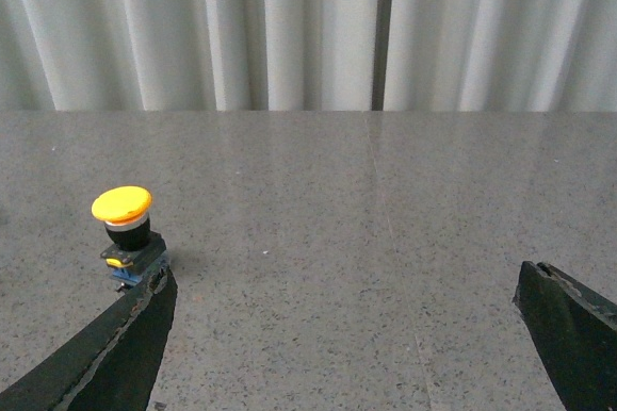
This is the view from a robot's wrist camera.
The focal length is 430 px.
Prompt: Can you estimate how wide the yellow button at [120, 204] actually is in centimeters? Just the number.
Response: 3.7

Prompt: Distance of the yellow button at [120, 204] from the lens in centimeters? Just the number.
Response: 28.8

